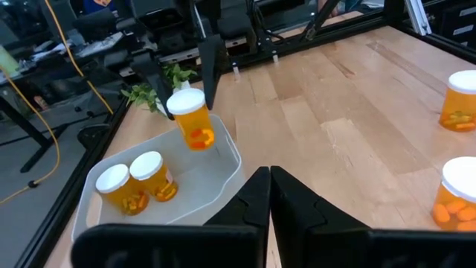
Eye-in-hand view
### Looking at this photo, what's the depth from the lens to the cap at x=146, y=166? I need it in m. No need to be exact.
Its depth is about 0.33 meters.

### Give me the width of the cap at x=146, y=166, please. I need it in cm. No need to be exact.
It's about 5 centimeters across.

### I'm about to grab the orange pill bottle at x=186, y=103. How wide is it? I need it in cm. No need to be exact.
4 centimeters or so.

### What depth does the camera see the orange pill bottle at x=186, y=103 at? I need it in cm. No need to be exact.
28 centimeters or so.

